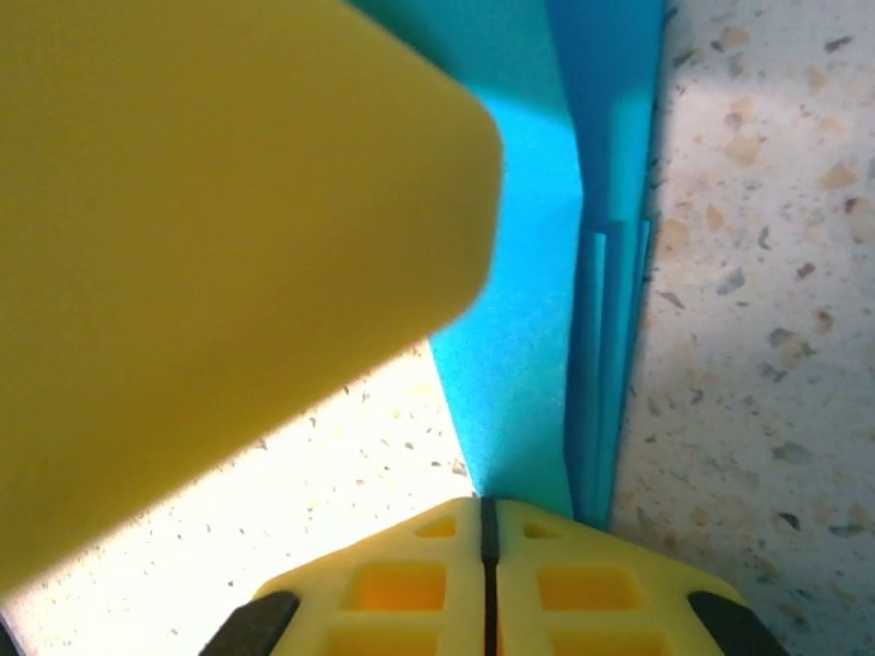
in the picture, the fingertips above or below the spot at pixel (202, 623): Above.
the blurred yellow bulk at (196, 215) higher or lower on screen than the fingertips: Higher.
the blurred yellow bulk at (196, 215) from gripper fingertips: 3.1in.
